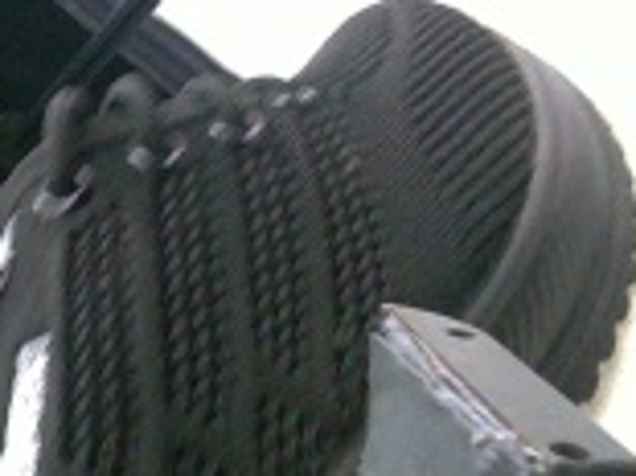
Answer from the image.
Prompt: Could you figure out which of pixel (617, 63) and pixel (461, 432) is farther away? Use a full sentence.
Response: In this photo, of pixel (617, 63) and pixel (461, 432), the more distant one is pixel (617, 63).

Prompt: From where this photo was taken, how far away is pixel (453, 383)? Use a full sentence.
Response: Measured from the camera, pixel (453, 383) is 9.5 centimeters away.

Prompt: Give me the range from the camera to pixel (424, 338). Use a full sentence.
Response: The distance between the lens and pixel (424, 338) is 11.1 centimeters.

